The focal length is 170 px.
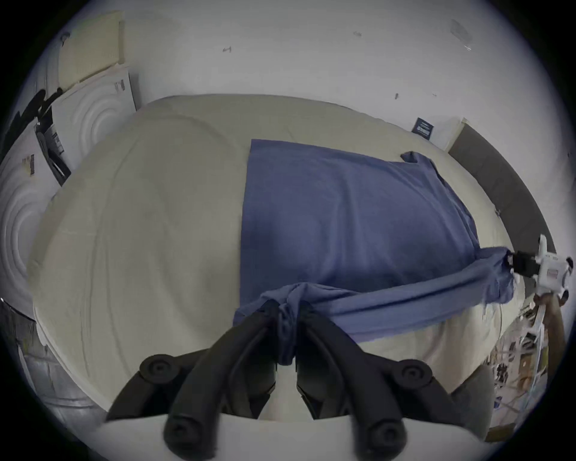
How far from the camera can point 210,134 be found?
343mm

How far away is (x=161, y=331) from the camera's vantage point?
12.9 centimetres

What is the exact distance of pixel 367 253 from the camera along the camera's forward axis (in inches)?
8.57

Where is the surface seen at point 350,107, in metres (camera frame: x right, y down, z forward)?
(0.355, -0.710, 0.769)

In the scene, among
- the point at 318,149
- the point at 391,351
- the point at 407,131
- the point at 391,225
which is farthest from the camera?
the point at 407,131

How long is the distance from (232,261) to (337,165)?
0.265 meters

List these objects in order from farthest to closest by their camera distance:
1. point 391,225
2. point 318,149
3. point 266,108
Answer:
point 266,108
point 318,149
point 391,225

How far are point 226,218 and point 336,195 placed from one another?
6.85 inches

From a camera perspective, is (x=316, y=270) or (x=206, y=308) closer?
(x=206, y=308)

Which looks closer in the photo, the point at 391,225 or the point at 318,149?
the point at 391,225

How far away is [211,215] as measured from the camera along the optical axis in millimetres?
217

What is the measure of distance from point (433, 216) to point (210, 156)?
485 mm

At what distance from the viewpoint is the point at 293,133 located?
0.389 m

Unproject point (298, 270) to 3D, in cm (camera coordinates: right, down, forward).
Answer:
(1.1, 4.6, 19.3)

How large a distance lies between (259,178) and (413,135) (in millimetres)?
1062

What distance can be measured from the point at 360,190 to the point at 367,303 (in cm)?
20.4

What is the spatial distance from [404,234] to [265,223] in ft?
0.761

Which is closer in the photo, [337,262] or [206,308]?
[206,308]

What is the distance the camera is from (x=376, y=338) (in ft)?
0.520

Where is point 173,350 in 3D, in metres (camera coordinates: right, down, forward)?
(-0.120, 0.124, 0.122)

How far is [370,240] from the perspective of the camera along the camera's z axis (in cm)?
23.1

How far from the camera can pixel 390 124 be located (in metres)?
0.744

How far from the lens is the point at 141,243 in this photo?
0.178 m
